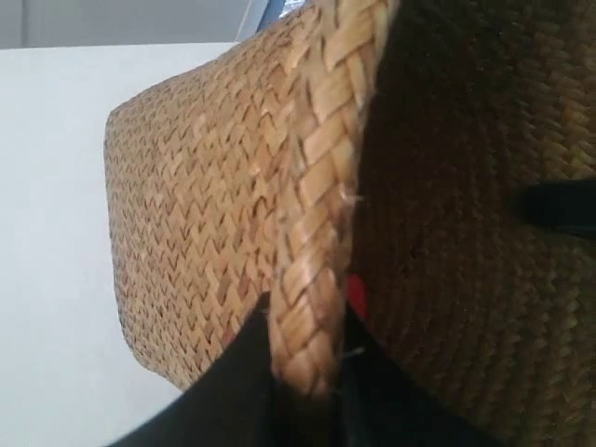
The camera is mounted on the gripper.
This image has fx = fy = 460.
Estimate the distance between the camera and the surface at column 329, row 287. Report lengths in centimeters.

Judging by eye, the surface at column 329, row 287 is 7.3 cm from the camera.

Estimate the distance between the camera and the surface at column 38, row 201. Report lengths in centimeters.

Judging by eye, the surface at column 38, row 201 is 47.4 cm from the camera.

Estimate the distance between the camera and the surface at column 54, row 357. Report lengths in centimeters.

Judging by eye, the surface at column 54, row 357 is 39.3 cm from the camera.

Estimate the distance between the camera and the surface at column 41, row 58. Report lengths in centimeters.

Judging by eye, the surface at column 41, row 58 is 59.6 cm from the camera.

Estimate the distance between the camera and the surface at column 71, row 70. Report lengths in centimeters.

Judging by eye, the surface at column 71, row 70 is 60.3 cm from the camera.

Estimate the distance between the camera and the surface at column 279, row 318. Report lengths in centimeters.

Judging by eye, the surface at column 279, row 318 is 7.5 cm from the camera.

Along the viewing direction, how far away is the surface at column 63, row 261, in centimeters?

The range from the camera to the surface at column 63, row 261 is 44.7 cm.

